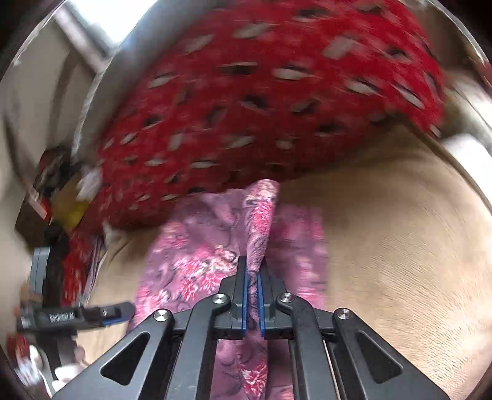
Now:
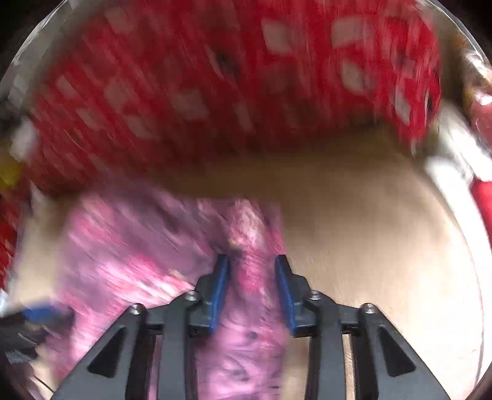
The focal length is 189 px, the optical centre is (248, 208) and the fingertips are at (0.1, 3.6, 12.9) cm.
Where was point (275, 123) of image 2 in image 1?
[307, 138]
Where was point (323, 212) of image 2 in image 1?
[354, 203]
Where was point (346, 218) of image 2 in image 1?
[373, 204]
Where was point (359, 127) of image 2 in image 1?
[381, 125]
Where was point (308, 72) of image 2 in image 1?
[319, 88]
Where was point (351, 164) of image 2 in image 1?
[376, 159]
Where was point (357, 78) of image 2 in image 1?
[361, 80]
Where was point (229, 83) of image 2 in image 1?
[260, 114]
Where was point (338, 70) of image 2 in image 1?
[343, 80]
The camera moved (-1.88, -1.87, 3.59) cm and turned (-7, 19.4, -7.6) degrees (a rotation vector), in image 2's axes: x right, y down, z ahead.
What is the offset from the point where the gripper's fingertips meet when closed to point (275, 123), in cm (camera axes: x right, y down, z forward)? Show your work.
Same point in image 1: (307, 138)
Lens distortion: too large to triangulate
Depth by eye ≈ 21.0 cm
Right of the camera ≈ 3.2 cm
Down from the camera ≈ -10.3 cm
From the fingertips = (right, down, depth) - fingertips = (3.2, -10.3, 21.0) - (0.1, 3.6, 12.9) = (3.1, -13.9, 8.1) cm
Is that point where the fingertips would close? no
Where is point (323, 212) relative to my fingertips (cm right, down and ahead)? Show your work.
Same point in image 1: (354, 203)
Lens distortion: too large to triangulate
Depth by eye ≈ 14.6 cm
Right of the camera ≈ 6.2 cm
Down from the camera ≈ 0.3 cm
From the fingertips = (right, down, depth) - fingertips = (6.2, 0.3, 14.6) - (0.1, 3.6, 12.9) = (6.1, -3.3, 1.7) cm
Is that point where the fingertips would close? no
